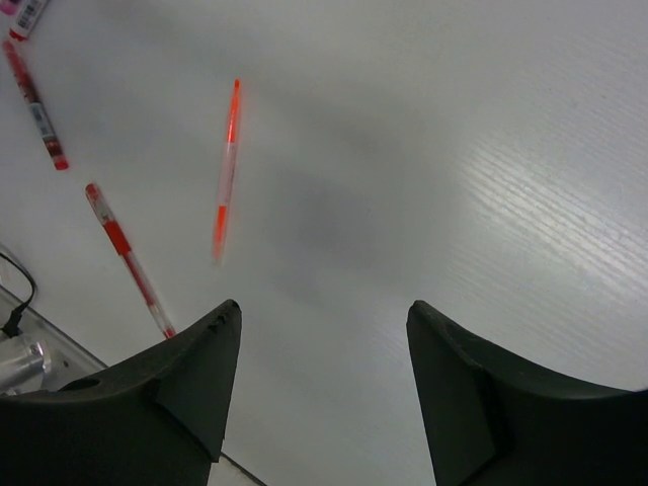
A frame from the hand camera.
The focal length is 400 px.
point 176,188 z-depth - 32 cm.
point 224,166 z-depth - 31 cm.
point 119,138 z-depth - 33 cm.
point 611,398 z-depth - 4 cm.
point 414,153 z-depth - 27 cm.
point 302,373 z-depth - 32 cm.
